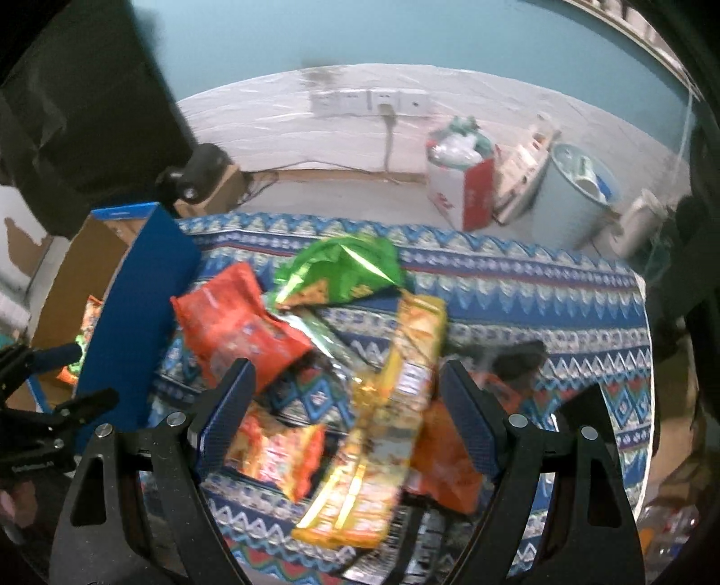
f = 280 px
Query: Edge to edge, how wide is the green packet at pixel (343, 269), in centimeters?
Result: About 6.8 centimeters.
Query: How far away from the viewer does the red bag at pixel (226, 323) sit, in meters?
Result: I'd say 0.245 meters.
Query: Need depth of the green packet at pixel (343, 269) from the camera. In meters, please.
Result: Its depth is about 0.261 meters.
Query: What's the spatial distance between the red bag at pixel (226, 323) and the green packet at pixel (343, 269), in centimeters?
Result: Straight line: 12.4 centimeters.
